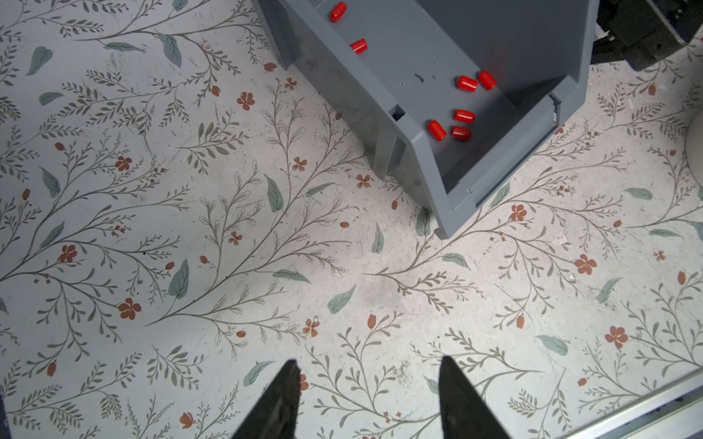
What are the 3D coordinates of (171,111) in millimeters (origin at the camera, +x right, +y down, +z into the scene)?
(-174, -98, 276)

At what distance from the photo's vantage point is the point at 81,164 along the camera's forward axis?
275 mm

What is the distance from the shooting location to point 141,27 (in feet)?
0.938

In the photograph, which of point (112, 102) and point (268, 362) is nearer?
point (268, 362)

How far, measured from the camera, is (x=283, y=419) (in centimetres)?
8.0

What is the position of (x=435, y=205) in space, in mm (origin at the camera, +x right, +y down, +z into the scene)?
(56, -9, 181)

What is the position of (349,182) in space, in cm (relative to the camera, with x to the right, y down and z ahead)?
(-0.1, -3.3, 26.2)

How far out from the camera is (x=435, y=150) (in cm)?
25.8

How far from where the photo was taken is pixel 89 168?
274 mm

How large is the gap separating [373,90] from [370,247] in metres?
0.139

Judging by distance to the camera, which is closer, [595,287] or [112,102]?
[595,287]

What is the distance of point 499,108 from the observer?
258 millimetres

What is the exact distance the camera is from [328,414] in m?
0.242

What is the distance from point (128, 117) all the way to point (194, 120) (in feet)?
0.210

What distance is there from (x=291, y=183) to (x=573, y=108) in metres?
0.242

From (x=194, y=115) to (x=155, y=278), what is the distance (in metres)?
0.148

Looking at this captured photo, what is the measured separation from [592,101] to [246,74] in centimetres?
34.0

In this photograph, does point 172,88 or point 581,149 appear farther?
point 172,88

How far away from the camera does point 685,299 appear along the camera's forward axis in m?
0.237

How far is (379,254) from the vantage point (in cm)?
25.4

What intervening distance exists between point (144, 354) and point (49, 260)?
123mm
